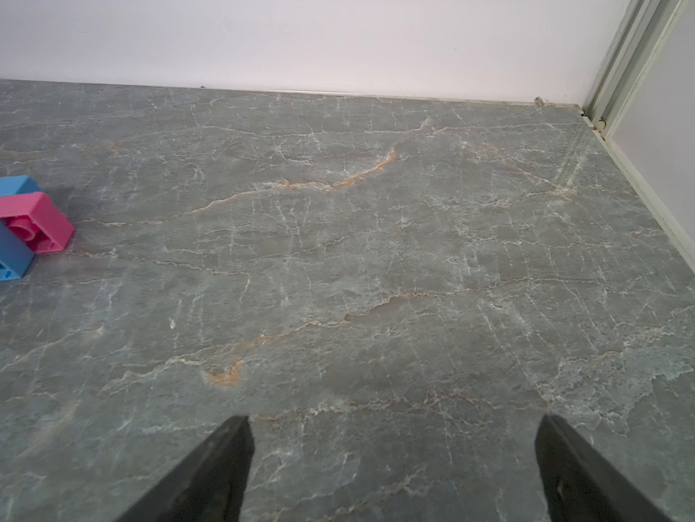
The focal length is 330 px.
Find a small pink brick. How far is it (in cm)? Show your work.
Position in the image: (29, 214)
Opposite edges: (15, 234), (37, 192)
Span in pixels = sqrt((37 - 15)^2 + (234 - 192)^2) = 47 px
Physical span ≈ 3.0 cm
Depth = focal length * physical span / span in pixels = 330 * 3.0 / 47 = 21.1 cm
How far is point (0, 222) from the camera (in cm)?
19.8
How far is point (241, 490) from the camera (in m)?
0.095
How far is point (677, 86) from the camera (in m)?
0.316
